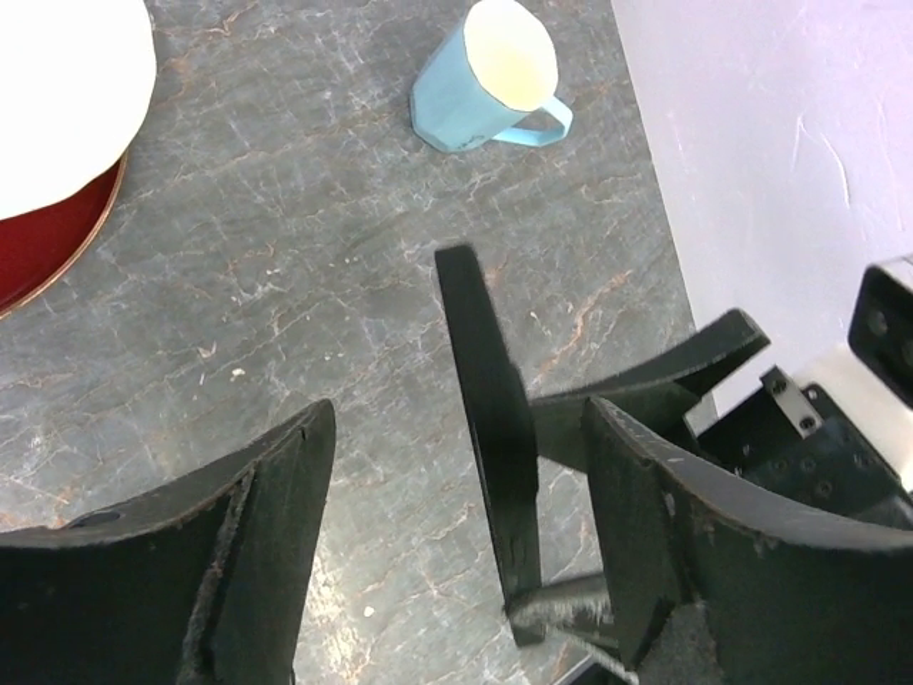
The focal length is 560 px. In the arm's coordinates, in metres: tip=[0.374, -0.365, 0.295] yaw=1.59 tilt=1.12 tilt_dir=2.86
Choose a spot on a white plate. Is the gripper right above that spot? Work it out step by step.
White plate: at (57, 86)
Spot straight below the gripper: (458, 414)
Gap right in the picture ≈ -0.121 m
Gap up in the picture ≈ 0.182 m
Picture right, in the arm's axes = (cos(yaw), sin(yaw)) = (cos(1.59), sin(1.59)) = (-0.019, 1.000)
Picture up, in the arm's axes = (-sin(yaw), cos(yaw)) = (-1.000, -0.019)
Move = gap right * picture right + gap up * picture up = -0.121 * (-0.019, 1.000) + 0.182 * (-1.000, -0.019) = (-0.180, -0.124) m
New position = tip + move = (0.374, -0.365) + (-0.180, -0.124) = (0.194, -0.489) m
Distance to move = sqrt((-0.180)^2 + (-0.124)^2) = 0.219 m
Lined up (within 0.02 m)? 0.219 >= 0.02, so no
